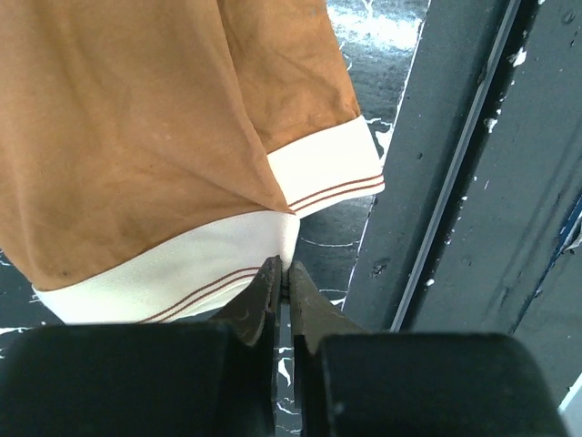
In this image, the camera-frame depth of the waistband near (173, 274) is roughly 6.3 inches.
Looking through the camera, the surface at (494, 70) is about 6.0 inches away.
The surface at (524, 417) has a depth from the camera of 1.2 inches.
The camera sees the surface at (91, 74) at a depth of 5.3 inches.
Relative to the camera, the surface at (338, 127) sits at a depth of 5.7 inches.
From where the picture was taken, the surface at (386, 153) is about 6.4 inches away.
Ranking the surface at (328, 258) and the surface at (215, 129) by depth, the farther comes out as the surface at (328, 258).
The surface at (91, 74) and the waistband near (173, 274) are 3.5 inches apart.
